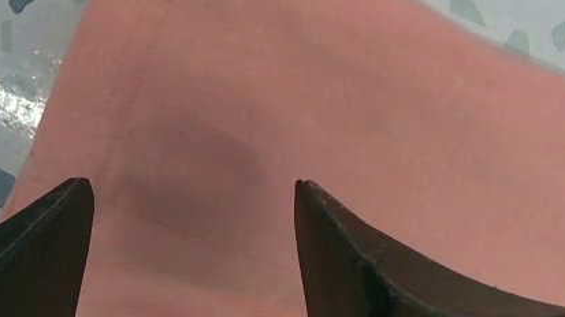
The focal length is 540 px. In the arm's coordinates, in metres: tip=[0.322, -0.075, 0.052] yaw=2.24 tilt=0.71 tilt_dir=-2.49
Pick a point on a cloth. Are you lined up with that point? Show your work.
Cloth: at (241, 64)
Where the gripper would land if lowered straight down: (194, 158)
Error right in the picture ≈ 0.017 m
Error up in the picture ≈ 0.033 m
Picture right, in the arm's axes = (cos(yaw), sin(yaw)) = (cos(2.24), sin(2.24)) = (-0.620, 0.784)
Picture up, in the arm's axes = (-sin(yaw), cos(yaw)) = (-0.784, -0.620)
Move = error right * picture right + error up * picture up = 0.017 * (-0.620, 0.784) + 0.033 * (-0.784, -0.620) = (-0.036, -0.007) m
Goal = tip + move = (0.322, -0.075) + (-0.036, -0.007) = (0.286, -0.082) m
Distance to move = sqrt((-0.036)^2 + (-0.007)^2) = 0.037 m
Lined up (within 0.02 m)? 0.037 >= 0.02, so no
